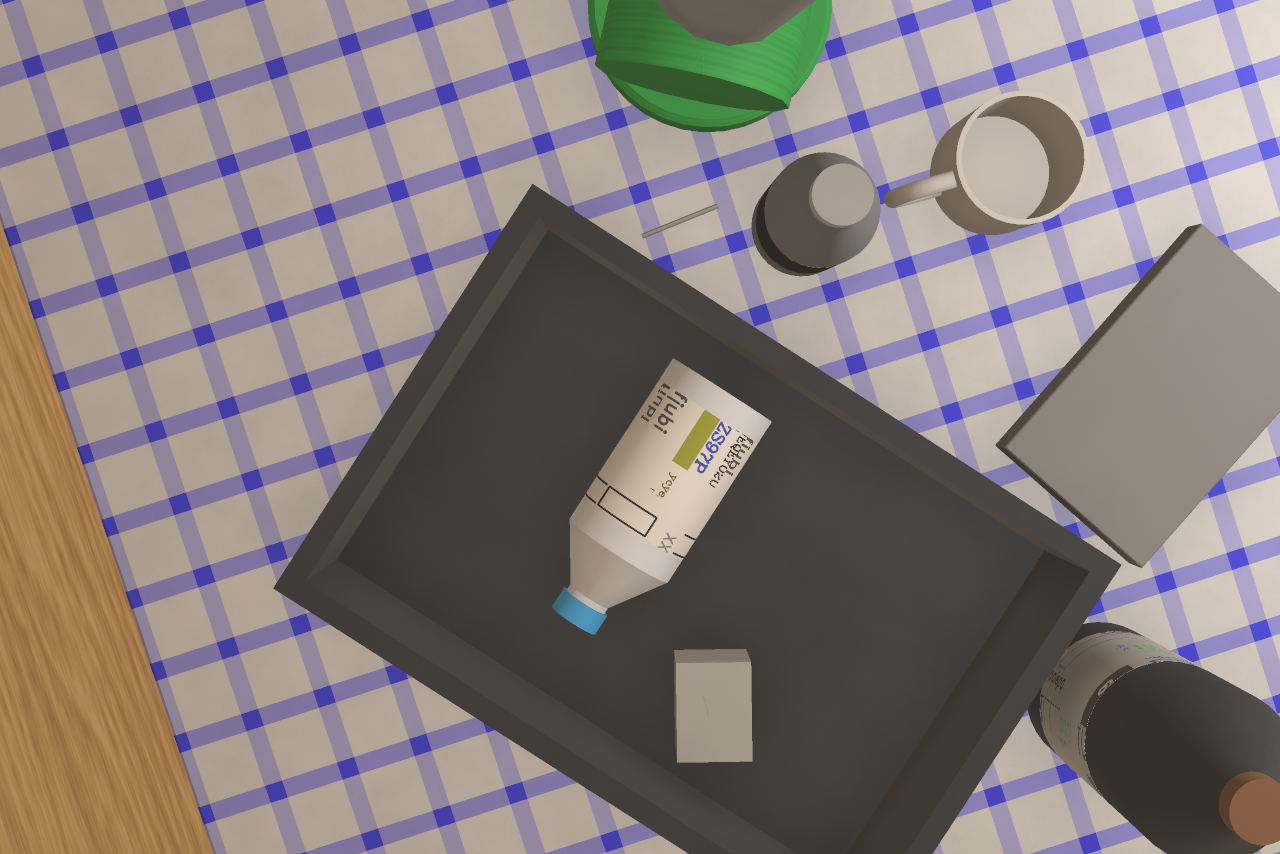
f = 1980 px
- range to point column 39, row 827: 205 centimeters.
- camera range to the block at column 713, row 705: 114 centimeters.
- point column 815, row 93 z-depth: 119 centimeters.
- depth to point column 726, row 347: 119 centimeters.
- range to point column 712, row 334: 116 centimeters.
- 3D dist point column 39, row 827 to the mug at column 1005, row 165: 133 centimeters.
